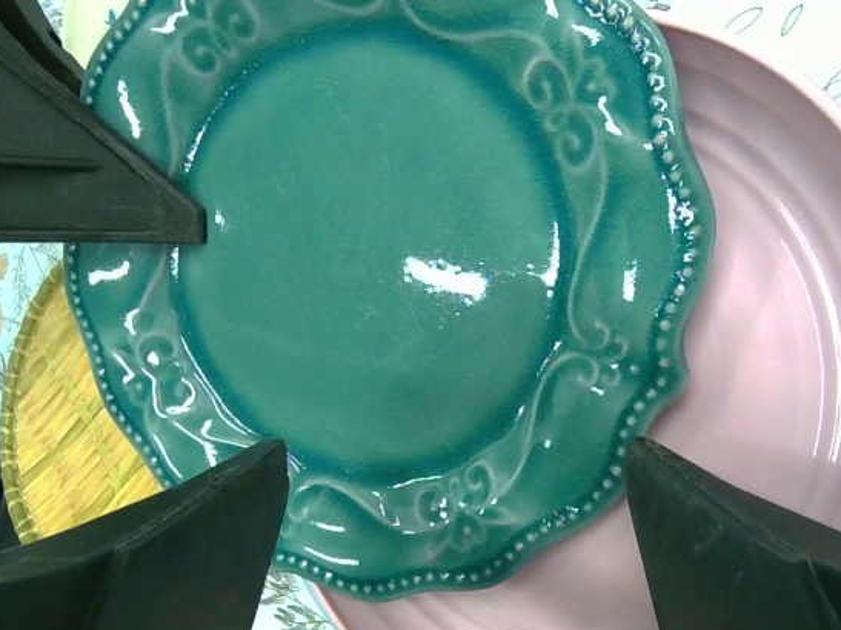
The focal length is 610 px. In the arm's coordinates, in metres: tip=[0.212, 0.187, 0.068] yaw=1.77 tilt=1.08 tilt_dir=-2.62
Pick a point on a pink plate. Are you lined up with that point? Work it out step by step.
Pink plate: pixel (831, 400)
Going straight down, the gripper lands at: (511, 451)
Gap right in the image ~ 0.081 m
Gap up in the image ~ 0.013 m
Image right, in the arm's axes = (cos(yaw), sin(yaw)) = (cos(1.77), sin(1.77)) = (-0.198, 0.980)
Image up, in the arm's axes = (-sin(yaw), cos(yaw)) = (-0.980, -0.198)
Move = gap right * image right + gap up * image up = 0.081 * (-0.198, 0.980) + 0.013 * (-0.980, -0.198) = (-0.029, 0.077) m
Goal = tip + move = (0.212, 0.187) + (-0.029, 0.077) = (0.183, 0.264) m
Distance to move = sqrt((-0.029)**2 + 0.077**2) = 0.082 m
Lined up (within 0.02 m)? 0.082 >= 0.02, so no
